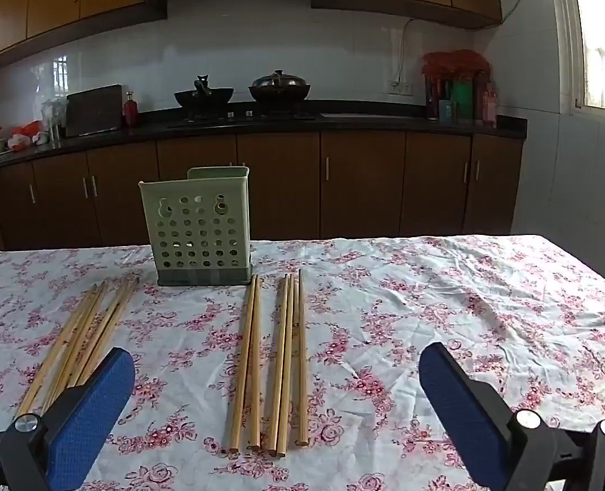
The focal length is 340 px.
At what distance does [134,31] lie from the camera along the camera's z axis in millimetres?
1684

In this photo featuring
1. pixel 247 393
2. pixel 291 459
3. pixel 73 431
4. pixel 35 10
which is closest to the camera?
pixel 73 431

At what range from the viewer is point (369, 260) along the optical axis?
0.524 m

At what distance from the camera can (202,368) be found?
0.299 metres

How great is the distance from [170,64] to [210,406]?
212.8 centimetres

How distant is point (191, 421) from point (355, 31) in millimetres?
2223

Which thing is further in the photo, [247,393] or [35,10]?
[35,10]

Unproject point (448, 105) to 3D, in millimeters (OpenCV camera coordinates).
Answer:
(878, -828, 1788)

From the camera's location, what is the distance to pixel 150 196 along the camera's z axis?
1.263 feet

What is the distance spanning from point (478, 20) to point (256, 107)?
1.532 metres

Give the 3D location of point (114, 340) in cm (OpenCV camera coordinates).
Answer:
(-20.4, 10.5, 32.5)

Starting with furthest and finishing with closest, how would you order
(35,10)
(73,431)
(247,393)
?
(35,10) > (247,393) > (73,431)

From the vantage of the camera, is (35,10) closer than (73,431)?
No

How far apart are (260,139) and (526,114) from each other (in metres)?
1.497

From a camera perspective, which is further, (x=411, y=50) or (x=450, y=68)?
(x=411, y=50)

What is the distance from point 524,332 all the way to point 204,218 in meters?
0.409

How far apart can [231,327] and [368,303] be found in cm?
16.7

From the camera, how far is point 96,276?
0.454m

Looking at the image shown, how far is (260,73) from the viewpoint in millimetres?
1894

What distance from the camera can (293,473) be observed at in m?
0.203

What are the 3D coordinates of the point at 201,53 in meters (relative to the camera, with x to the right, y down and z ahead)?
(-0.596, -1.187, 1.803)

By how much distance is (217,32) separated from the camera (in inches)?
69.47

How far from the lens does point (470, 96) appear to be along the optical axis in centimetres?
179.8
